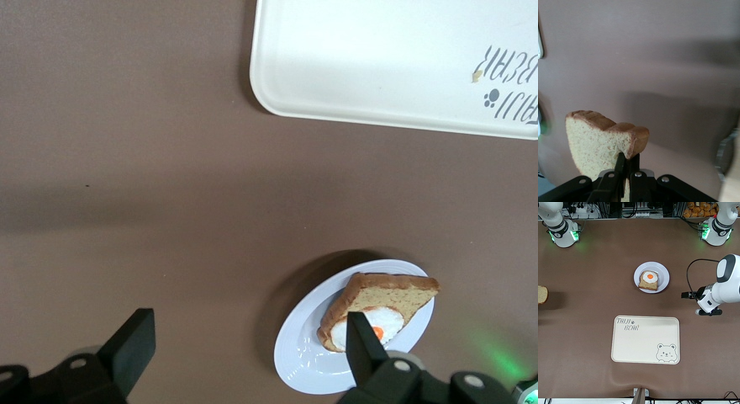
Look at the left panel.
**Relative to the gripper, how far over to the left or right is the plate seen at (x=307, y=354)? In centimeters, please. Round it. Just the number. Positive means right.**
6

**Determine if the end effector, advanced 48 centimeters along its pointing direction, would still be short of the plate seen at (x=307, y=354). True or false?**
false

